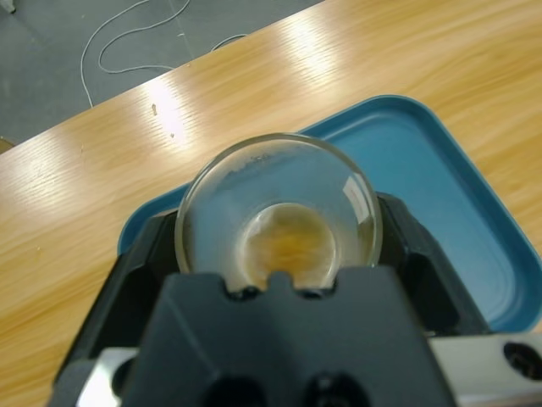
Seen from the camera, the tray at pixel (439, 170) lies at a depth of 17.0 centimeters.
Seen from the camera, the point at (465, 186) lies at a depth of 16.3 centimeters.
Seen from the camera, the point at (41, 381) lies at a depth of 17.4 centimeters.
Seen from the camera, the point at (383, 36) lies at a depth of 20.7 centimeters.
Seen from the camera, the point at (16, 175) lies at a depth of 22.6 centimeters.
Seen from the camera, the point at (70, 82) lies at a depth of 130.2 centimeters.
